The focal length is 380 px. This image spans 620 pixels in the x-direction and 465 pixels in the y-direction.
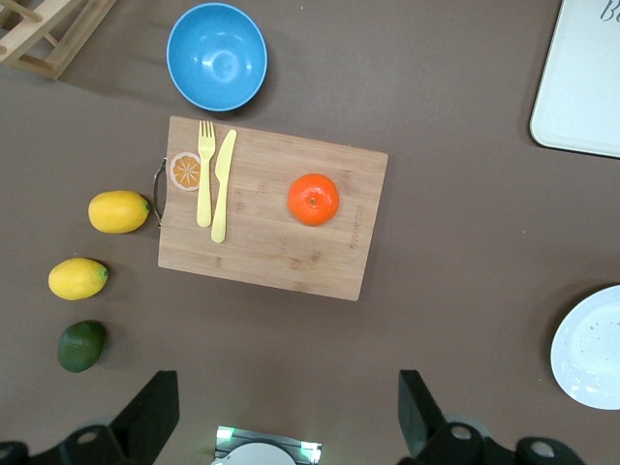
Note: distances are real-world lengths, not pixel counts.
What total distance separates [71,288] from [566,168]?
778 millimetres

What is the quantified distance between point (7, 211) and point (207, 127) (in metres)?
0.359

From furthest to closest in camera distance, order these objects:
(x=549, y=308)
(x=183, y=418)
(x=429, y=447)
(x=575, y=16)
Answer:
1. (x=183, y=418)
2. (x=549, y=308)
3. (x=575, y=16)
4. (x=429, y=447)

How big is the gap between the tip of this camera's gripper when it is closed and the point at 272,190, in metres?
0.433

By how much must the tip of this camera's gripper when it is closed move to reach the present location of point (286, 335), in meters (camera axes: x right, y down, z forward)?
(-0.035, 0.105, 0.473)

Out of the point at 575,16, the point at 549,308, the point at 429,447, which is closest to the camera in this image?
the point at 429,447

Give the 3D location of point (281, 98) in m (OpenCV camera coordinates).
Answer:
(-0.047, -0.206, 0.557)

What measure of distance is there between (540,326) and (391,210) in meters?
0.327

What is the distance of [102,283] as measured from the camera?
588mm

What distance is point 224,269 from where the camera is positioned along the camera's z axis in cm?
60.3

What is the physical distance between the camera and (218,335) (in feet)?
2.095

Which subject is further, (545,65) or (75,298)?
(75,298)

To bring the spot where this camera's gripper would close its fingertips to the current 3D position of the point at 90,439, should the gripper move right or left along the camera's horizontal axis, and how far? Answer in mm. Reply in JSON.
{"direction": "left", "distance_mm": 51}

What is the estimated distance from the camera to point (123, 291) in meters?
0.622

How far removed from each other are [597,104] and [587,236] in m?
0.202

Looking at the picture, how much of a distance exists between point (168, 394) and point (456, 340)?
0.590 meters

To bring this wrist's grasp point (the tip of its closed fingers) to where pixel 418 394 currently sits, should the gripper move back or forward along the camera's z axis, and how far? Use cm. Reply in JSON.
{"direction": "back", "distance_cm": 3.7}

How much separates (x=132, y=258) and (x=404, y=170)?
45.8cm

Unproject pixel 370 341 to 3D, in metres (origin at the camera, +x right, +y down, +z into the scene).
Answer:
(0.098, 0.178, 0.638)

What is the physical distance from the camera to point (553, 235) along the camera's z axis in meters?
0.596

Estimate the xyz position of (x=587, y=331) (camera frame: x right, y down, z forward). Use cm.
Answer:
(45.8, 15.8, 62.0)

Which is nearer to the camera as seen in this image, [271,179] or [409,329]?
[271,179]

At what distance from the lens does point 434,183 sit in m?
0.581

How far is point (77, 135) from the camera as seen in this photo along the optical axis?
1.867 feet

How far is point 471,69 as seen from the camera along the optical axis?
545 mm

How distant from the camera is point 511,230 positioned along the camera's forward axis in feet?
1.952

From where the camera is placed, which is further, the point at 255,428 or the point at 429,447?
the point at 255,428
